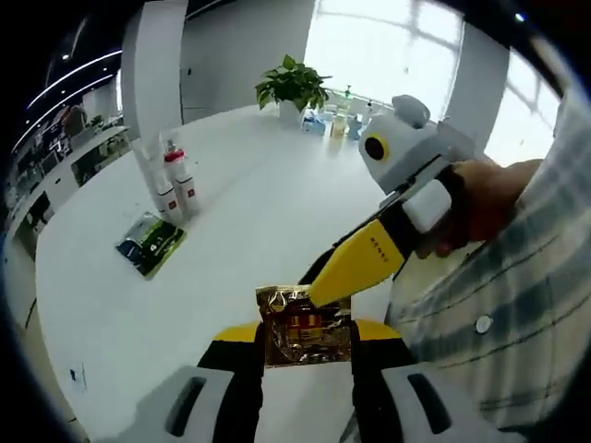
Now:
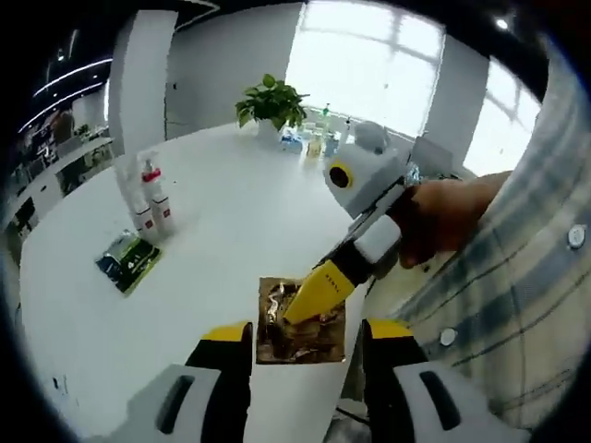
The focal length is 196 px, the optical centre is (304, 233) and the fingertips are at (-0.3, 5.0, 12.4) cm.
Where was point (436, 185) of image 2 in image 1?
[474, 164]
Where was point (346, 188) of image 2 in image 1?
[381, 161]
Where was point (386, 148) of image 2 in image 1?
[426, 121]
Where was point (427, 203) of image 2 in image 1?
[469, 178]
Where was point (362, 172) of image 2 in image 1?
[399, 144]
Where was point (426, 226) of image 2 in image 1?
[465, 207]
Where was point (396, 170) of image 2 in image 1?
[437, 144]
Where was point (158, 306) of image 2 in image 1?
[182, 289]
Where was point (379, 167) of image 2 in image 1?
[419, 140]
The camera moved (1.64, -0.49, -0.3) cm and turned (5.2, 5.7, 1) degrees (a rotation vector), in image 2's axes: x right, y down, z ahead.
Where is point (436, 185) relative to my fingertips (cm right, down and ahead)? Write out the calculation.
In image 1: (474, 164)
Lens distortion: too large to triangulate
Depth ≈ 14.0 cm
Right of the camera ≈ 11.7 cm
Down from the camera ≈ -4.2 cm
Offset = (right, down, depth) - fingertips = (11.7, -4.2, 14.0) - (-0.3, 5.0, 12.4) = (12.0, -9.2, 1.6) cm
Would closing now pinch that exact spot? no
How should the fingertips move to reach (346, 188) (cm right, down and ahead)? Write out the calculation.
In image 1: (381, 161)
Lens distortion: too large to triangulate
Depth ≈ 17.7 cm
Right of the camera ≈ 4.0 cm
Down from the camera ≈ -4.2 cm
Offset = (right, down, depth) - fingertips = (4.0, -4.2, 17.7) - (-0.3, 5.0, 12.4) = (4.3, -9.2, 5.3) cm
Would closing now pinch that exact spot? no
